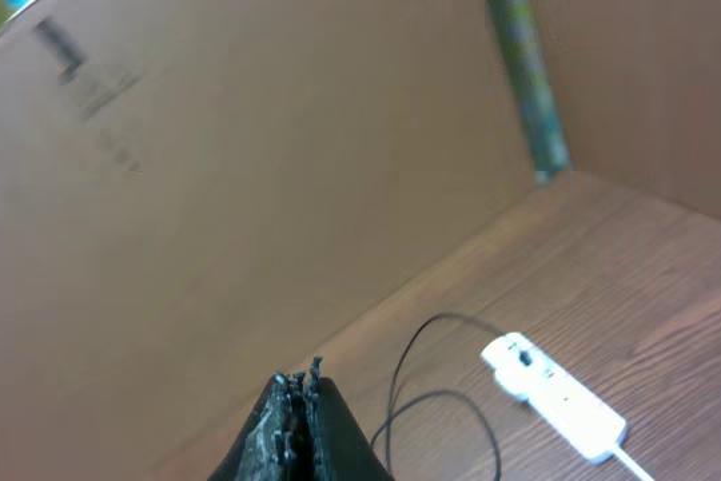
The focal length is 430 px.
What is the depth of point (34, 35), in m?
0.56
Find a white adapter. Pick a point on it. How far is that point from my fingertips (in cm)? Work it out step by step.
Where the fingertips would meet: at (308, 397), depth ≈ 9.5 cm
White adapter: at (532, 376), depth ≈ 59.0 cm
Forward = object depth - fingertip depth = 59.0 - 9.5 = 49.5 cm
Right of the fingertips ≈ 30.5 cm
Down from the fingertips ≈ 15.4 cm
Distance = sqrt(forward^2 + right^2 + down^2) = sqrt(49.5^2 + 30.5^2 + 15.4^2) = 60.1 cm
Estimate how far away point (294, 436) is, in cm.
6.9
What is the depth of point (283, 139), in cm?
71.6
